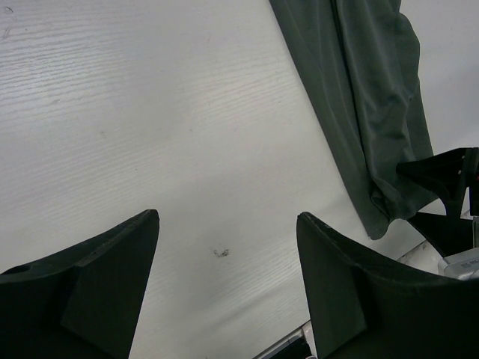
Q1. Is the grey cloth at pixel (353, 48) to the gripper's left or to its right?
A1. Right.

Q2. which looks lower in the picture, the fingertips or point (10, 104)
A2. The fingertips.

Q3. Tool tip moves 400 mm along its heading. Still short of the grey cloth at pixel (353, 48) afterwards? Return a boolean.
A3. False

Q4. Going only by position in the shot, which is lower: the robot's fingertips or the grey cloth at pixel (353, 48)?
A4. The robot's fingertips.

